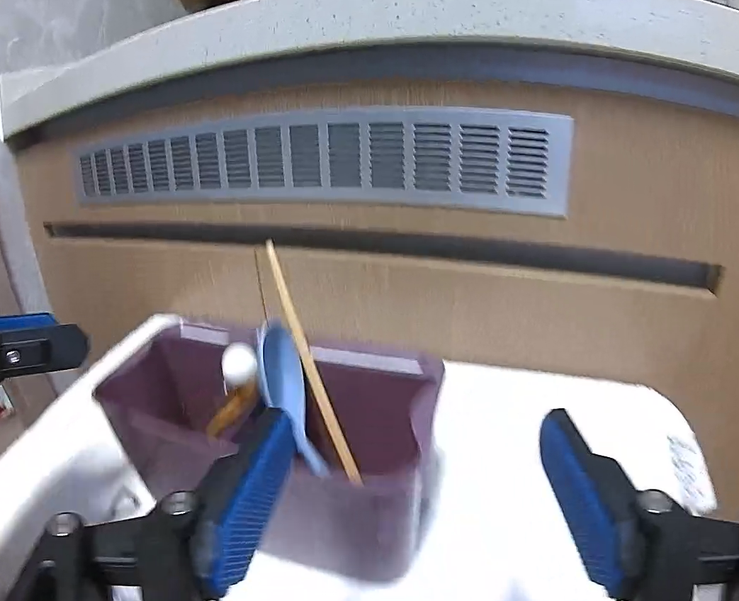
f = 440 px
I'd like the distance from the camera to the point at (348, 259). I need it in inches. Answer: 16 in
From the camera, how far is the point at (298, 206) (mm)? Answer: 389 mm
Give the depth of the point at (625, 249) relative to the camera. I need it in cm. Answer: 30 cm
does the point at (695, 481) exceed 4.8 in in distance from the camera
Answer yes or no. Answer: yes
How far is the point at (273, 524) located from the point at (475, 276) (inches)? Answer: 10 in
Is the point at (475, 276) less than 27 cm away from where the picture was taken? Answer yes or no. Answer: no
